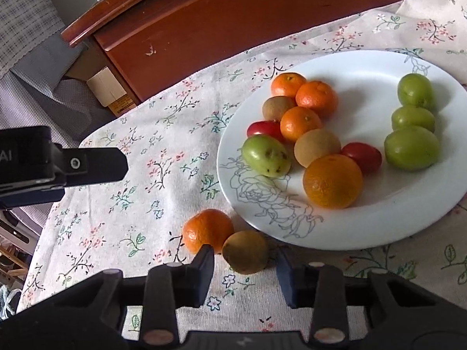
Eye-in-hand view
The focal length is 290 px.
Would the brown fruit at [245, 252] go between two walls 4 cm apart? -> Yes.
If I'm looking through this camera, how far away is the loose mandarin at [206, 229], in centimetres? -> About 17.6 cm.
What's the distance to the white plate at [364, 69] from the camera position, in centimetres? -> About 23.7 cm.
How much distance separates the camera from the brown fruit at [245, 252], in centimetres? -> About 14.1 cm.
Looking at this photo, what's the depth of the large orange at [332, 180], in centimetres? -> About 15.6 cm.
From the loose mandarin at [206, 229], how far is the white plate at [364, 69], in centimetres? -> About 19.9 cm.
